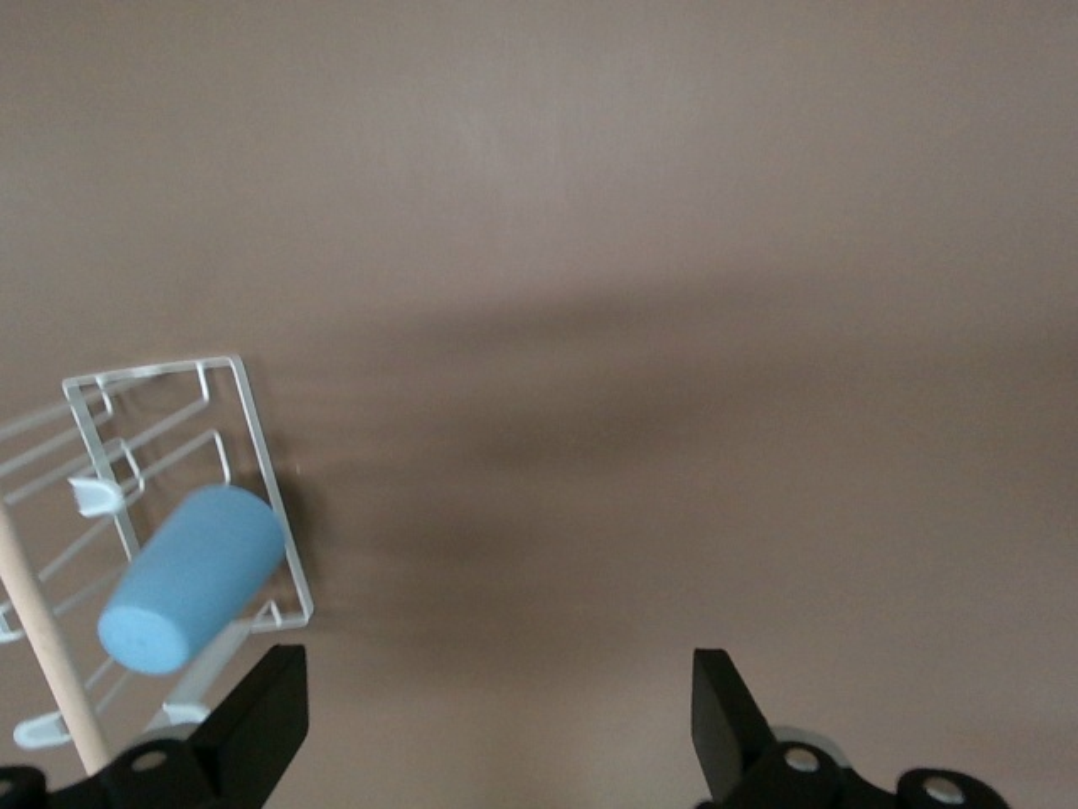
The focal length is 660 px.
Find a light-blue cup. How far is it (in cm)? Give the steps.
Position in the image: (214, 551)
Edges: (147, 546), (234, 617)
Apparent size = sqrt((234 - 147)^2 + (617 - 546)^2) = 112 px
Real size ≈ 7.1 cm
Distance from the camera = focal length * real size / apparent size = 660 * 7.1 / 112 = 41.8 cm
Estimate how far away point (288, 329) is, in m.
0.464
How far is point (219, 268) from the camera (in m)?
0.451
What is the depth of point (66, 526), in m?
0.523
